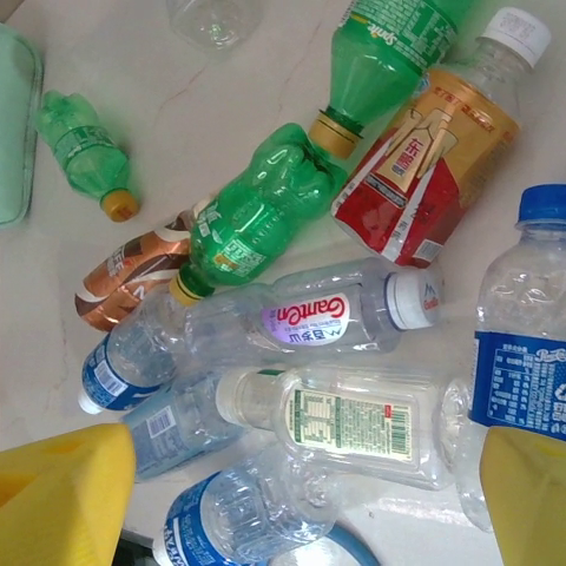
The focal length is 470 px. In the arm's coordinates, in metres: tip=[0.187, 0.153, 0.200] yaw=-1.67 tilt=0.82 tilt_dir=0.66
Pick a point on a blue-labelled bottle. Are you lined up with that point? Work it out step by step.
Blue-labelled bottle: at (540, 367)
Going straight down, the gripper lands at: (492, 383)
Error right in the picture ≈ 0.019 m
Error up in the picture ≈ 0.008 m
Picture right, in the arm's axes = (cos(yaw), sin(yaw)) = (cos(-1.67), sin(-1.67)) = (-0.099, -0.995)
Picture up, in the arm's axes = (-sin(yaw), cos(yaw)) = (0.995, -0.099)
Move = error right · picture right + error up · picture up = 0.019 · (-0.099, -0.995) + 0.008 · (0.995, -0.099) = (0.006, -0.020) m
New position = tip + move = (0.187, 0.153) + (0.006, -0.020) = (0.193, 0.133) m
Length of the move = √(0.006² + (-0.020)²) = 0.021 m
Lined up (within 0.02 m)? 0.021 ≥ 0.02, so no
